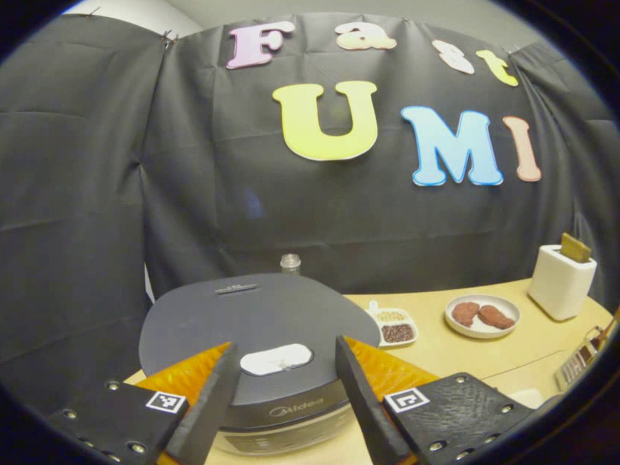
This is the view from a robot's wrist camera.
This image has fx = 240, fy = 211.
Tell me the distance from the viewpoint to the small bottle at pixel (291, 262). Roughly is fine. 47 centimeters
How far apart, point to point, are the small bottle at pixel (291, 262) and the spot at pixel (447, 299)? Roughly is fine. 45 centimeters
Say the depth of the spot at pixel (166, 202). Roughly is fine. 75 centimeters
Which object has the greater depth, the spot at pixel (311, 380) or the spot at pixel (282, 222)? the spot at pixel (282, 222)
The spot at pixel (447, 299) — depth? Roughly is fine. 55 centimeters
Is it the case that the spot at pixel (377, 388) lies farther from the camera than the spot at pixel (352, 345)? no
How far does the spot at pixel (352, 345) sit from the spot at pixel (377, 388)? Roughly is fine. 5 centimeters
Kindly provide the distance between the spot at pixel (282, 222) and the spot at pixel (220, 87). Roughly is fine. 64 centimeters
